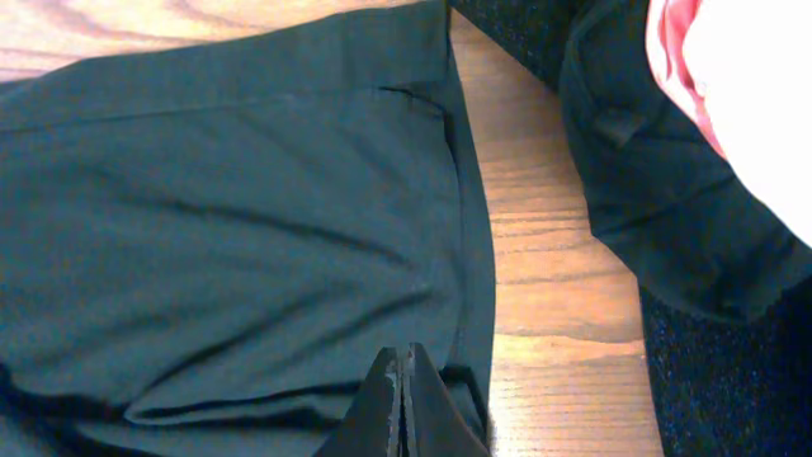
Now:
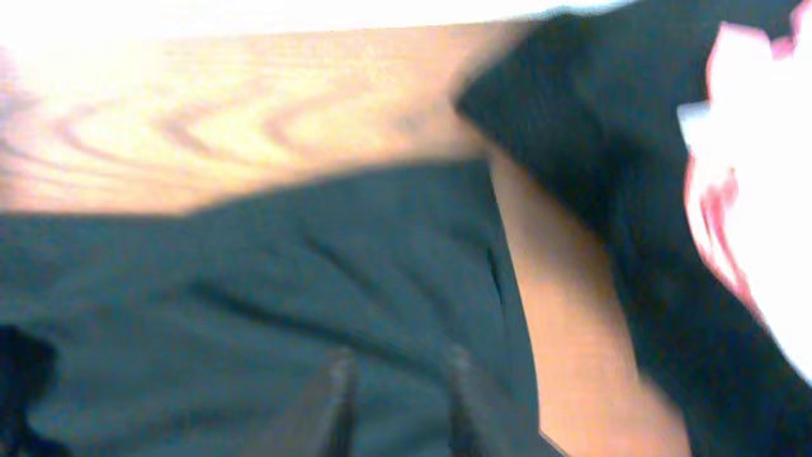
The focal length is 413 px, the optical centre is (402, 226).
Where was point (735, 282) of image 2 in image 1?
[696, 110]
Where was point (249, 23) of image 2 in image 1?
out of view
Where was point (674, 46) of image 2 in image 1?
out of view
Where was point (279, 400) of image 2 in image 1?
[218, 293]
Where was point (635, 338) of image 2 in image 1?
[587, 192]
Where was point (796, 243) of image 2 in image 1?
[763, 47]
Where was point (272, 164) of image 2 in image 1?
[176, 35]
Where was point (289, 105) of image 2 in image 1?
out of view
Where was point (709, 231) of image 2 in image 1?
[669, 56]
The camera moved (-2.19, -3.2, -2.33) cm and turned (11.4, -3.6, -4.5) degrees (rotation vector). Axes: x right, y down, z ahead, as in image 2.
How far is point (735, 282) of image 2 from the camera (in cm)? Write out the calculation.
In image 1: (696, 110)
Lens distortion: small
With the camera's turn undone = (696, 110) rotated by (-11.4, 3.6, 4.5) degrees = (732, 216)
Disparity in y = 216 - 282 = -66 px
Pixels from centre = 216 - 226 = -10 px
Depth = (focal length * move down - pixels from centre * move ahead) / disparity = (413 * (-3.2) - (-10) * (-2.33)) / (-66) = (-1321.6 - 23.3) / (-66) = -1344.9 / (-66) = 20.4 cm
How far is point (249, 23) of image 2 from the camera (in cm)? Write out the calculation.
In image 1: out of view, so can't triangulate
Depth by eye ≈ 37.1 cm
